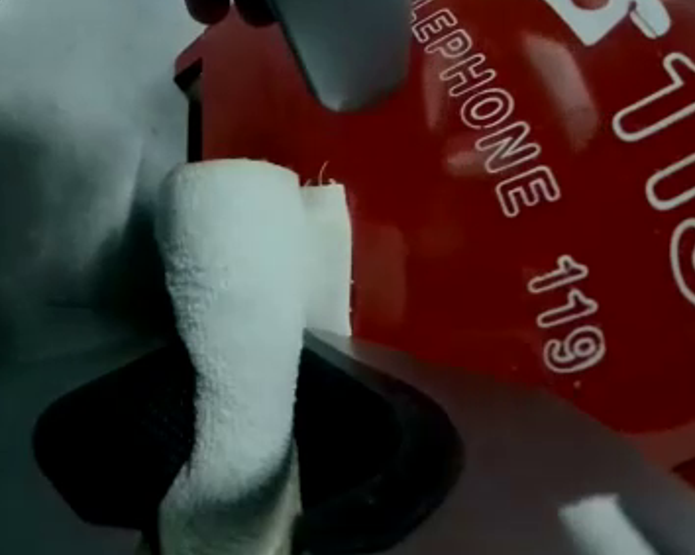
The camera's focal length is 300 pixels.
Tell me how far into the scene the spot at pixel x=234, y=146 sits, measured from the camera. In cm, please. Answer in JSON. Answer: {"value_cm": 14.1}
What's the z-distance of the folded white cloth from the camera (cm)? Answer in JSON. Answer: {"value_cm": 7.9}
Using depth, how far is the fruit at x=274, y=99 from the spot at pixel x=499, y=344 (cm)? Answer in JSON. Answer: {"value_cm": null}
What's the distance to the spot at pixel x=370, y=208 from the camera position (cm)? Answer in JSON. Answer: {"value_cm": 11.9}
